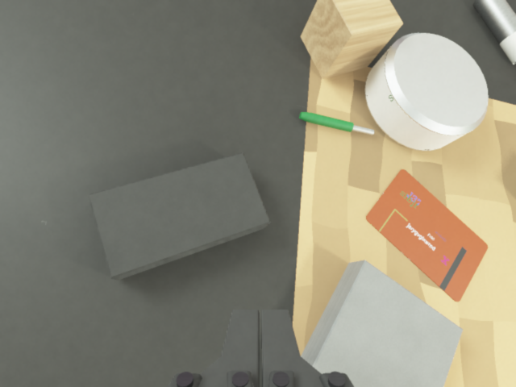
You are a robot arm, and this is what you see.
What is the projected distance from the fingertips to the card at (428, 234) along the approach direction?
around 4.4 inches
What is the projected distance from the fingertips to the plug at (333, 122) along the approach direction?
around 5.5 inches
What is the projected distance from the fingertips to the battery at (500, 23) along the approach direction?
around 9.3 inches
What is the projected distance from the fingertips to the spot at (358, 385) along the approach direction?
around 1.2 inches
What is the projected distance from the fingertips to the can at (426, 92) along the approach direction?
around 5.4 inches
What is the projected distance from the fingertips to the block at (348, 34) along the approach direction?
around 5.4 inches
